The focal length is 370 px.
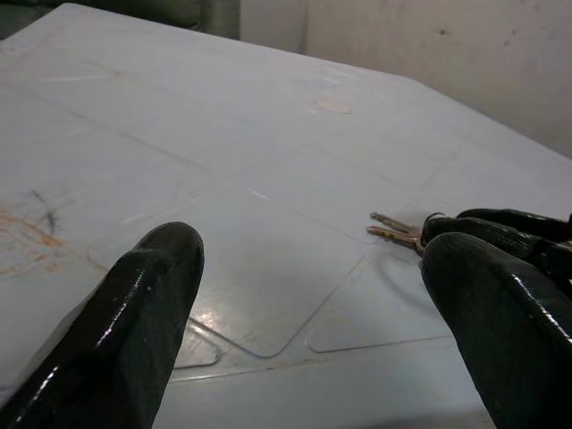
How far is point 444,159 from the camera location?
16.31 inches

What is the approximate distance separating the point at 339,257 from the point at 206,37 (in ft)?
2.100

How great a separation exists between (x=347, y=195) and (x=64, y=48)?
0.388 m

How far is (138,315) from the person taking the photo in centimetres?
6.2

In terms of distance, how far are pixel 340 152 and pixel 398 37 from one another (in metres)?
0.901

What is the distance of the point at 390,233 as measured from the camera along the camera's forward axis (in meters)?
0.243

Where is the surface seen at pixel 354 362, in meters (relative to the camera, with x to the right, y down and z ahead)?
(0.027, 0.064, 0.154)

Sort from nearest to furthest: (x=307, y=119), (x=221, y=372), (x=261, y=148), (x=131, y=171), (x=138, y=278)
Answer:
(x=138, y=278)
(x=221, y=372)
(x=131, y=171)
(x=261, y=148)
(x=307, y=119)

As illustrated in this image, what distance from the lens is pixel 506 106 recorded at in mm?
848

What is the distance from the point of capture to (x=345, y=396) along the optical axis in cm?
13.9

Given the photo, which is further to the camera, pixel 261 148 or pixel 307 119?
pixel 307 119

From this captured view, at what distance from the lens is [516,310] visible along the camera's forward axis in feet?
0.218

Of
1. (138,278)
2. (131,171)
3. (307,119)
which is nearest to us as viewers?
(138,278)

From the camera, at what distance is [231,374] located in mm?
135

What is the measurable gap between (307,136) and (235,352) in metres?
0.267

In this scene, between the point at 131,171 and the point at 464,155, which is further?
the point at 464,155

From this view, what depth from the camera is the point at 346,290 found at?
19.1cm

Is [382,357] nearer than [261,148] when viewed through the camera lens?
Yes

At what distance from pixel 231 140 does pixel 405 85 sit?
2.030 ft

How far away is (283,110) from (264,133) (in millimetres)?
90

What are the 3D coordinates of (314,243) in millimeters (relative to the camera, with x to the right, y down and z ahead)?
(14, 19, 218)

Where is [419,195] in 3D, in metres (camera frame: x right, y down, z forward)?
(0.112, -0.014, 0.313)

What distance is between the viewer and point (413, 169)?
1.192ft
